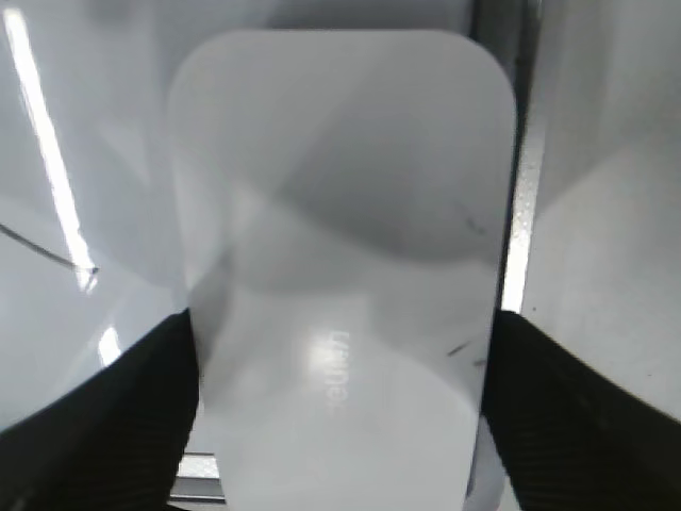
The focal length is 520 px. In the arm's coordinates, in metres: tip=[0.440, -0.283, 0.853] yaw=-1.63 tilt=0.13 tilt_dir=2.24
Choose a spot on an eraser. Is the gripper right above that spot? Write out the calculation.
Eraser: pixel (341, 277)
Spot straight below the gripper: (337, 345)
Error right in the picture ≈ 0.001 m
Error up in the picture ≈ 0.026 m
Picture right, in the arm's axes = (cos(yaw), sin(yaw)) = (cos(-1.63), sin(-1.63)) = (-0.059, -0.998)
Picture up, in the arm's axes = (-sin(yaw), cos(yaw)) = (0.998, -0.059)
Move = error right × picture right + error up × picture up = 0.001 × (-0.059, -0.998) + 0.026 × (0.998, -0.059) = (0.026, -0.003) m
Target = tip + move = (0.440, -0.283) + (0.026, -0.003) = (0.466, -0.286) m
Distance to move = √(0.026² + (-0.003)²) = 0.026 m
Lined up (within 0.02 m)? 0.026 ≥ 0.02, so no
